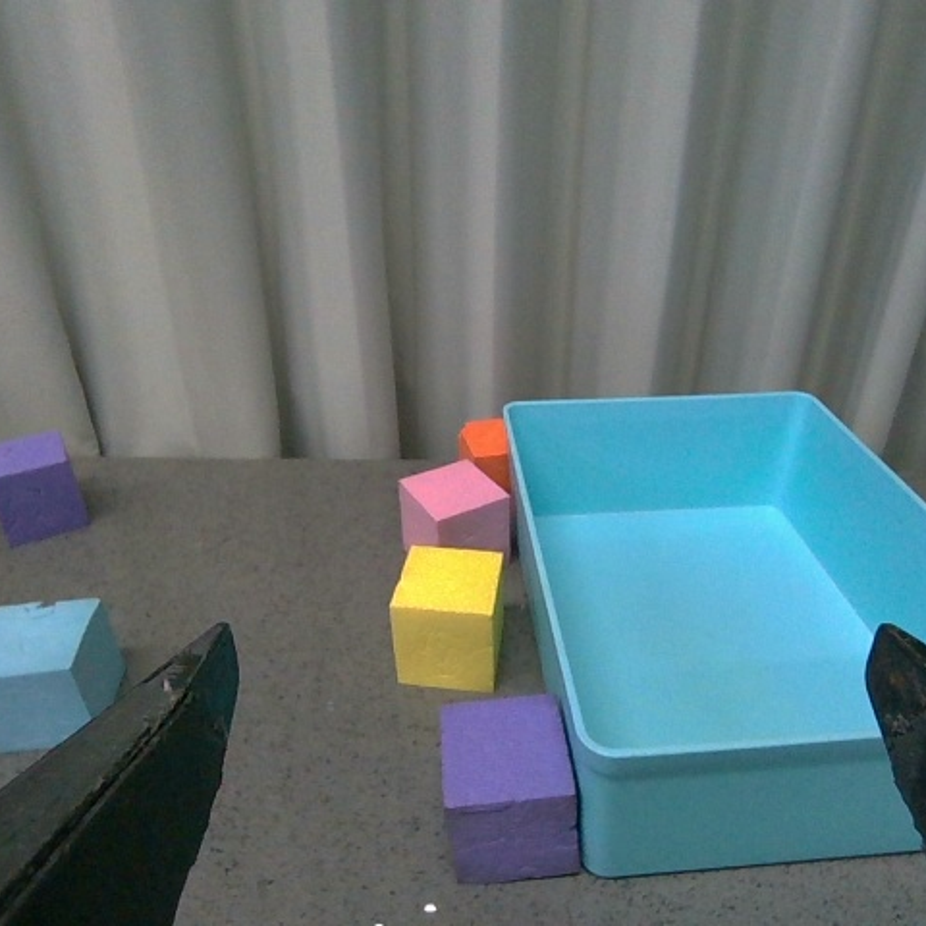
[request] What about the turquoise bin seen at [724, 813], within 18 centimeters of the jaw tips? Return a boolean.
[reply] false
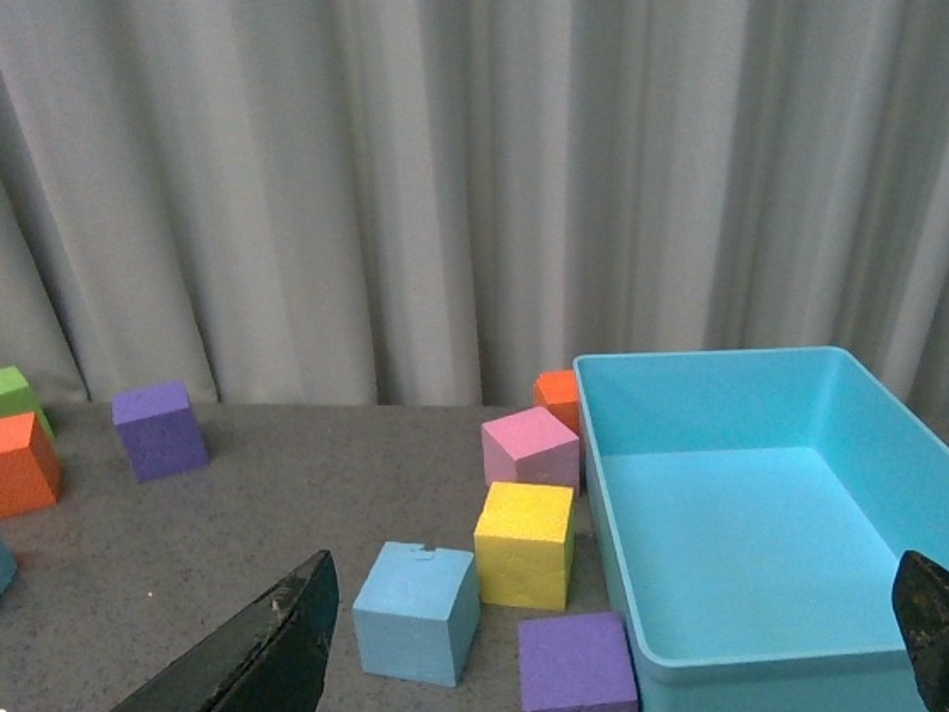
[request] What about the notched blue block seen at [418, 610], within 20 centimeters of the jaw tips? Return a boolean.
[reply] false
